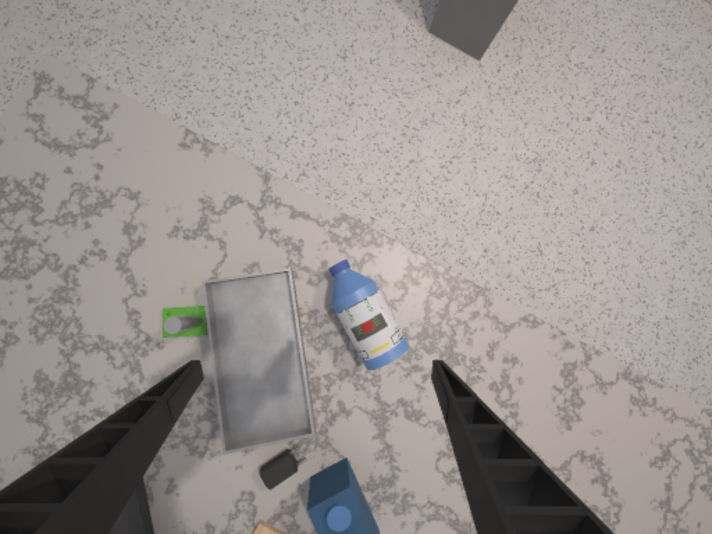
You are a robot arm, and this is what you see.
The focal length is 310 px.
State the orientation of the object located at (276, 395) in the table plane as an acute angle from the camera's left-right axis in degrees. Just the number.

81

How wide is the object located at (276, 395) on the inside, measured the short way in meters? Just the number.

0.117

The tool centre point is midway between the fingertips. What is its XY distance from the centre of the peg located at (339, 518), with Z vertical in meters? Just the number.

0.240

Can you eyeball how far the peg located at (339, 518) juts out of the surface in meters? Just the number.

0.007

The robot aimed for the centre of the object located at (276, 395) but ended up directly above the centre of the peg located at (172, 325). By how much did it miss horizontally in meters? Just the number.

0.108

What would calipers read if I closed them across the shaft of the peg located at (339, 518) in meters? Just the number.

0.029

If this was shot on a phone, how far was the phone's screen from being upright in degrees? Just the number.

83

